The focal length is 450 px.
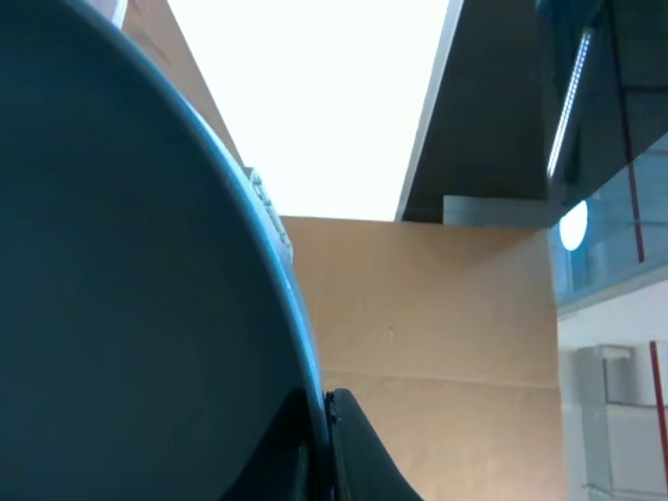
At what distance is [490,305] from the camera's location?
119.7cm

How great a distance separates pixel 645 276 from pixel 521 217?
100.5 cm

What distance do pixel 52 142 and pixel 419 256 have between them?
1.168 m

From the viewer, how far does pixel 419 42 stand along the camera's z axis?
2.071ft

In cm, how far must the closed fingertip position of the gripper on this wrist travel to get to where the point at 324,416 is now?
1.7

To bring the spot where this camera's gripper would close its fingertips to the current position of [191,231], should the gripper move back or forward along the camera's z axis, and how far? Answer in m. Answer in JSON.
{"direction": "forward", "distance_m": 0.018}

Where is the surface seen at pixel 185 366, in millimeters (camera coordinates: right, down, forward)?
(-41, 32, 122)

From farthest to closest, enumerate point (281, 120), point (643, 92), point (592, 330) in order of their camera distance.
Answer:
1. point (592, 330)
2. point (643, 92)
3. point (281, 120)

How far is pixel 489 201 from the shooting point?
1.411 m

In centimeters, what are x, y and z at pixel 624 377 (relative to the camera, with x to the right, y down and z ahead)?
(161.7, 71.2, 257.5)

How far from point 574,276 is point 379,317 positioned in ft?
5.723

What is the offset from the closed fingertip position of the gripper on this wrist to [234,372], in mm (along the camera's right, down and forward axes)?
(-21, -2, 24)

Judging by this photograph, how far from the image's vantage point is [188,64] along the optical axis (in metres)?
0.649

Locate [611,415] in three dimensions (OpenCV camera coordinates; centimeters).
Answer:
(160.8, 95.8, 267.1)

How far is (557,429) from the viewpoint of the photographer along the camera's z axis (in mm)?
1112

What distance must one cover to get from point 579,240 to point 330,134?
2.120m

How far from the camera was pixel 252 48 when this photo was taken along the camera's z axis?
0.648 meters

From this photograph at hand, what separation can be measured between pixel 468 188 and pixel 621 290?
3.964ft

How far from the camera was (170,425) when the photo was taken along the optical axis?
0.415 feet

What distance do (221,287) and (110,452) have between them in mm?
67

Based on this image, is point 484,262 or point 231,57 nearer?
point 231,57

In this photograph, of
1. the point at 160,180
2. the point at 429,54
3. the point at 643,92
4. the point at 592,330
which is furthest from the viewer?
the point at 592,330

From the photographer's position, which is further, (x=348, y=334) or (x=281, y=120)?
(x=348, y=334)

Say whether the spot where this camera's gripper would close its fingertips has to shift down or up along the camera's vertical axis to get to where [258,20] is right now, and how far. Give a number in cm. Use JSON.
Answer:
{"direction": "up", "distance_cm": 34.0}

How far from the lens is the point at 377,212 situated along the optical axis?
123.5cm

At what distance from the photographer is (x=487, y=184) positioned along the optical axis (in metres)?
1.381

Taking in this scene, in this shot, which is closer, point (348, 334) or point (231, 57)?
point (231, 57)
